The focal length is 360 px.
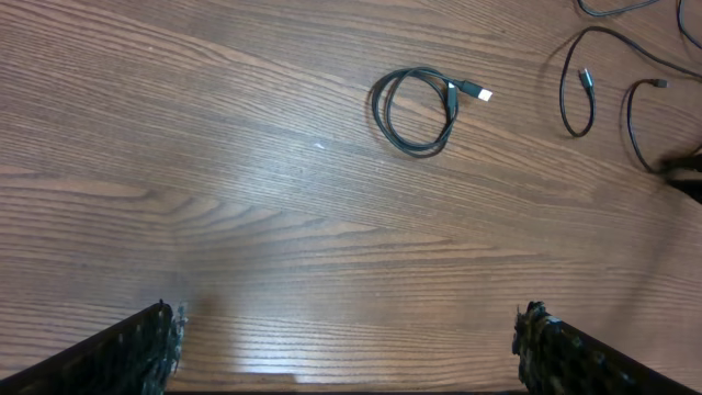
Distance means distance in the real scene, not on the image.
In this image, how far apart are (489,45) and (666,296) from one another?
547 millimetres

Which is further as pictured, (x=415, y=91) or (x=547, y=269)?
(x=547, y=269)

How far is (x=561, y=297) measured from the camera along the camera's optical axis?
21.26 inches

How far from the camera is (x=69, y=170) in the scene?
0.332 meters

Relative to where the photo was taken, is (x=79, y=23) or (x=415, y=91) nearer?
(x=79, y=23)

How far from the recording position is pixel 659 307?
616 millimetres

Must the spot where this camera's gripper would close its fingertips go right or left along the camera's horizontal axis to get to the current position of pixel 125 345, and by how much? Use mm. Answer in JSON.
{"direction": "left", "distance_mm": 47}

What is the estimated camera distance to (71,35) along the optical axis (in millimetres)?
329

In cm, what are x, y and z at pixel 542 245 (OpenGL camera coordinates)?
(28.1, -7.0, -52.3)

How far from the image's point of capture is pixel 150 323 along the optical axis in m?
0.084

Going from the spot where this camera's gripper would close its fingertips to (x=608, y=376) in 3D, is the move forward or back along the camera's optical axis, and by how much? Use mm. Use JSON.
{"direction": "back", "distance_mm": 30}

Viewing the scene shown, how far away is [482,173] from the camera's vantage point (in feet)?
1.585

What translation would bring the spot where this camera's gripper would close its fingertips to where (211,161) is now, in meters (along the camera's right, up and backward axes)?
(-0.147, 0.072, -0.277)

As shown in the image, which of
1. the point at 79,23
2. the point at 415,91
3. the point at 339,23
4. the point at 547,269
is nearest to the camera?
the point at 79,23

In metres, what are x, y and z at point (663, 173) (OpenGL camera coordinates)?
(0.533, 0.041, -0.604)

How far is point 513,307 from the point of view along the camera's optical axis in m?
0.511

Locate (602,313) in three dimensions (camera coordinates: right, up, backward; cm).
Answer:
(40.6, -18.7, -57.1)

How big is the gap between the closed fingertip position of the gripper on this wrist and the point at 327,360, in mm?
366

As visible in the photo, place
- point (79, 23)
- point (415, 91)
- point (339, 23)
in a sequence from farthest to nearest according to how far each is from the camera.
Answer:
point (415, 91)
point (339, 23)
point (79, 23)

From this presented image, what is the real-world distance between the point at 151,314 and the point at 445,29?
1.561 ft

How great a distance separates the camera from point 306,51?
15.75 inches

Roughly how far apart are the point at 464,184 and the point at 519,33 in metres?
0.229

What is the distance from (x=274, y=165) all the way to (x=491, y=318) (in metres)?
0.365

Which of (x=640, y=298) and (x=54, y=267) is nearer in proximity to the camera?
(x=54, y=267)

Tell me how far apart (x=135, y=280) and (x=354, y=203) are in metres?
0.244

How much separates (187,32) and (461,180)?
363 mm

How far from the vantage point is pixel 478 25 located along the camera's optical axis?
0.472 m
